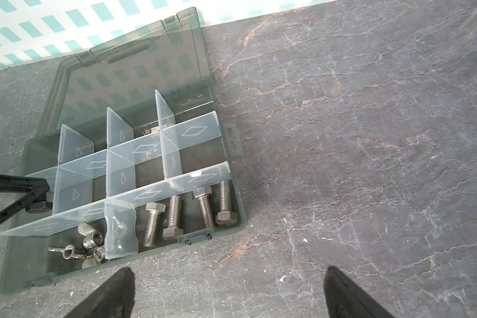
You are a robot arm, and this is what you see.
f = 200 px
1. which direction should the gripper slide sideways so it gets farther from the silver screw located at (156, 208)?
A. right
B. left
A.
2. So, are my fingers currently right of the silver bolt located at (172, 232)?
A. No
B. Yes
B.
